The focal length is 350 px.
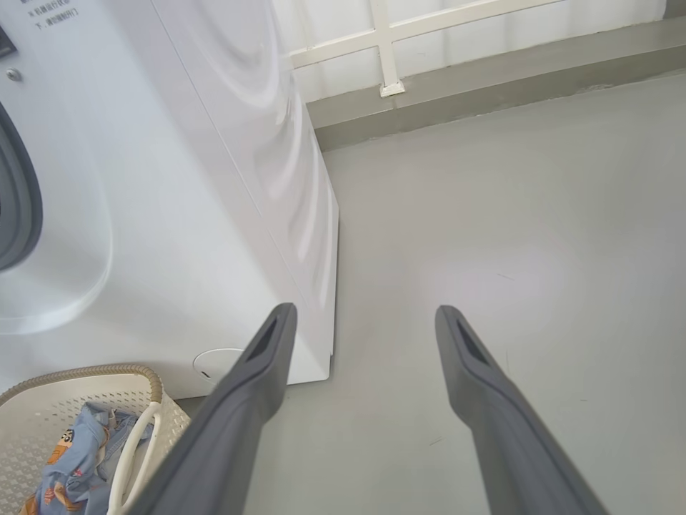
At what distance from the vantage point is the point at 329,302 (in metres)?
0.545

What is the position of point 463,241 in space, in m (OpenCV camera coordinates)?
(0.209, -0.029, 0.615)

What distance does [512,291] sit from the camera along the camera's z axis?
1.685 feet

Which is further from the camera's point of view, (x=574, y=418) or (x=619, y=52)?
(x=619, y=52)

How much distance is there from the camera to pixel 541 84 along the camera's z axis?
87.1 centimetres

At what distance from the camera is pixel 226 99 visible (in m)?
0.310

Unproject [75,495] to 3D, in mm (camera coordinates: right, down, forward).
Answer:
(-298, 265, 393)

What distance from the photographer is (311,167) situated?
0.579 m

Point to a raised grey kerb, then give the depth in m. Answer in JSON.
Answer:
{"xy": [505, 79], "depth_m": 0.889}

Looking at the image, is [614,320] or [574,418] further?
[614,320]

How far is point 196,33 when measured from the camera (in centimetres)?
27.5

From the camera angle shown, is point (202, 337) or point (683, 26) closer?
point (202, 337)

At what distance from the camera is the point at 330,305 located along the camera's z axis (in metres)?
0.541

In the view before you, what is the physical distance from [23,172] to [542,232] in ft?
2.148

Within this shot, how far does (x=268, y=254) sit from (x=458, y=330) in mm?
272

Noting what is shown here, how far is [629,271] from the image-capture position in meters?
0.480

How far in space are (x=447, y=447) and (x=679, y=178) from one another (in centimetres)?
60.2

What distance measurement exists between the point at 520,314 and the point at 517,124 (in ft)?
1.860

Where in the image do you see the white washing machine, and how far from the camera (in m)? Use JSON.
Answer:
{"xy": [184, 178], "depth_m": 0.264}
